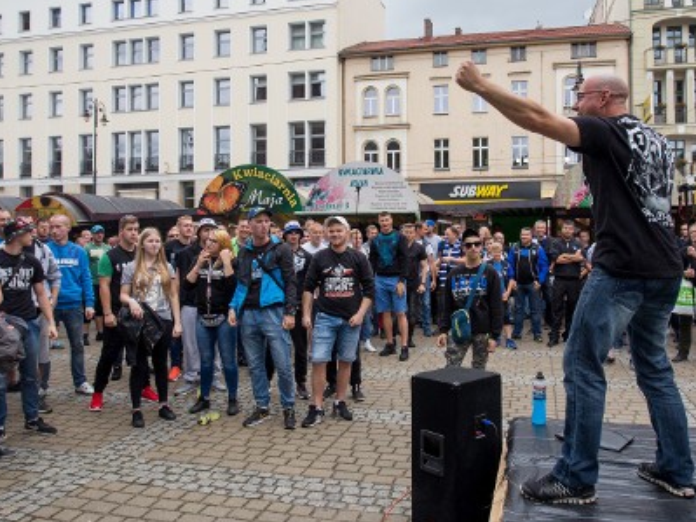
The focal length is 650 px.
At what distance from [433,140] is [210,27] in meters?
16.7

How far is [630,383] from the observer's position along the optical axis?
7883 mm

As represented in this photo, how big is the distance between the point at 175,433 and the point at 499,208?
2484 centimetres

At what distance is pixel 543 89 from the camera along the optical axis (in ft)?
112

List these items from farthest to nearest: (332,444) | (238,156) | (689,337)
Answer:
1. (238,156)
2. (689,337)
3. (332,444)

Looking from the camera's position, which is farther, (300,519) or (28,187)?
(28,187)

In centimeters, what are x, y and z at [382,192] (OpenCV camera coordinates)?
(89, -172, 1619)

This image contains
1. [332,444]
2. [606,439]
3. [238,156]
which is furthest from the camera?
[238,156]

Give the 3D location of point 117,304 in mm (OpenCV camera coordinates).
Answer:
(-2867, 534, 8273)

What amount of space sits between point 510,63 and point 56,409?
32539 mm

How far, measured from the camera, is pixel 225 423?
21.3 feet

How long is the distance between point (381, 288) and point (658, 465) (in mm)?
7297

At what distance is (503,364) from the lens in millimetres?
9305

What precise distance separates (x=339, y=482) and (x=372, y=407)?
2145mm

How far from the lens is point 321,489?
4.69 metres

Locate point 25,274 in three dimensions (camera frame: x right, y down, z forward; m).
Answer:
(-3.06, 0.12, 6.33)

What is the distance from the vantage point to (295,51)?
39363 mm

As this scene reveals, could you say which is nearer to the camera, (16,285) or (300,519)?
(300,519)

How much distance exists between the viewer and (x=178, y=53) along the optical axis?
4221 centimetres

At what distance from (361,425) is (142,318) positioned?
2383 millimetres

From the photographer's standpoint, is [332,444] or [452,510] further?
[332,444]

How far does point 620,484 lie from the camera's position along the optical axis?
3385mm

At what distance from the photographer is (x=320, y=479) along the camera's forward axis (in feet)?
16.0
